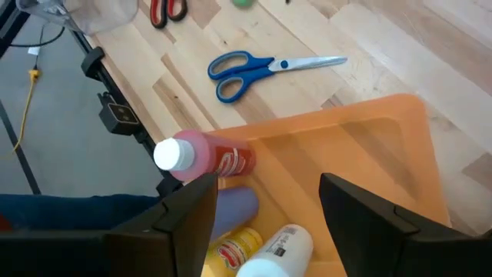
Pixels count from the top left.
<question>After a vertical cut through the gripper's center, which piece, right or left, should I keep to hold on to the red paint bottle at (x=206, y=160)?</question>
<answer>left</answer>
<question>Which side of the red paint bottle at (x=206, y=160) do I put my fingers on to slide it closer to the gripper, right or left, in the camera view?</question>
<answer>left</answer>
